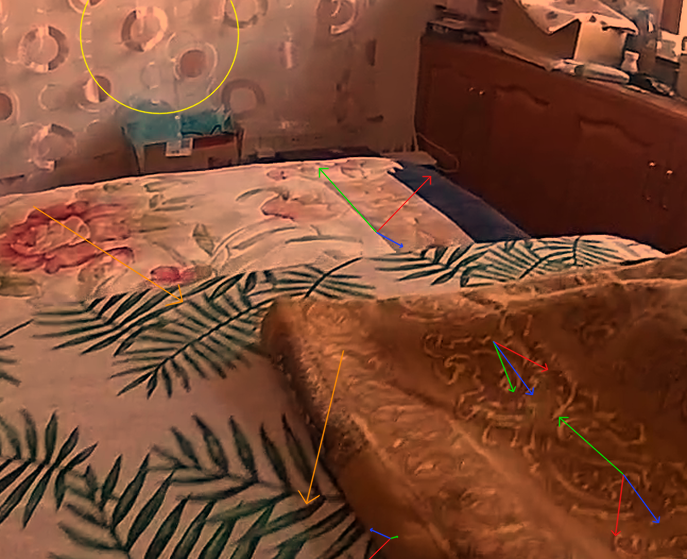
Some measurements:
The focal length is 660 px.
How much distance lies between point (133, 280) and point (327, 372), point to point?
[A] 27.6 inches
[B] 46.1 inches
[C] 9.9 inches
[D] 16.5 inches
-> [A]
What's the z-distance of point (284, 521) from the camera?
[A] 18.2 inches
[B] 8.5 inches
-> [B]
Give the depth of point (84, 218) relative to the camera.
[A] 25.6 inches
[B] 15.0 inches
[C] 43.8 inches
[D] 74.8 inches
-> [C]
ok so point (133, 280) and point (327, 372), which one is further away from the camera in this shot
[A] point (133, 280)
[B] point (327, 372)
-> [A]
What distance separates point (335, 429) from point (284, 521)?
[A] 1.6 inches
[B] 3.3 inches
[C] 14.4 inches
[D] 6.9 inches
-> [A]
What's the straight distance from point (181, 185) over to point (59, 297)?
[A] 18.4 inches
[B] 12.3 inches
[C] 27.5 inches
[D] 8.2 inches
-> [A]
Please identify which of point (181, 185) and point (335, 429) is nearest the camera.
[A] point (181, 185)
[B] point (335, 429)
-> [B]
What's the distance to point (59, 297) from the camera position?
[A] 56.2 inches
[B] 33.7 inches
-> [B]
